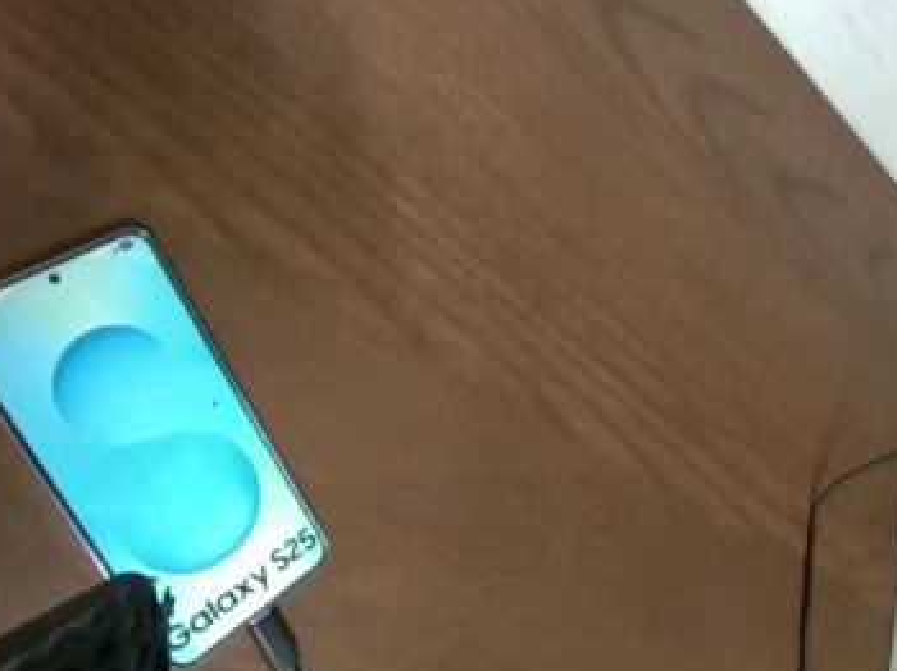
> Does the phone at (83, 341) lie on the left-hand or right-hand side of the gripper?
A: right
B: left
B: left
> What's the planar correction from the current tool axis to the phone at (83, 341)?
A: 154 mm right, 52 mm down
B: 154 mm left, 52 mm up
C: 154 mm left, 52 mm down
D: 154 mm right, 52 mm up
C: 154 mm left, 52 mm down
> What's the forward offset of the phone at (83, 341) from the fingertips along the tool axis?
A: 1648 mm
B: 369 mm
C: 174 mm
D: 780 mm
C: 174 mm
